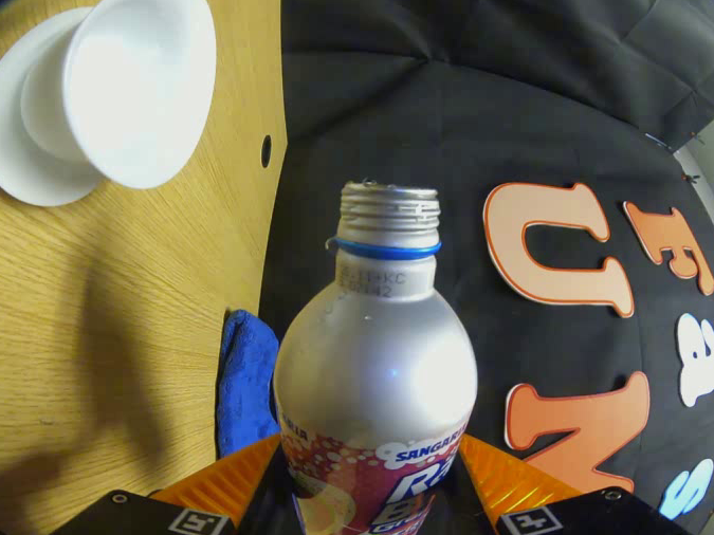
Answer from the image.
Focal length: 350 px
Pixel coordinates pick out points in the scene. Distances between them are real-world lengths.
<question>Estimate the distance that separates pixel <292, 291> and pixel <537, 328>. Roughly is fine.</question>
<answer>39 centimeters</answer>
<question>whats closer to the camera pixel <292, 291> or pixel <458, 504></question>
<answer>pixel <458, 504></answer>
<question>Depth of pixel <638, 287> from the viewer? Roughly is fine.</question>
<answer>53 centimeters</answer>
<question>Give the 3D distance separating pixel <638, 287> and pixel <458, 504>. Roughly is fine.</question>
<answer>72 centimeters</answer>
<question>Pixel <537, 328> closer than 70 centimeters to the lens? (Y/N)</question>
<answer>Y</answer>
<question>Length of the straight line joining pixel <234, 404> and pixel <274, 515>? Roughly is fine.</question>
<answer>29 centimeters</answer>
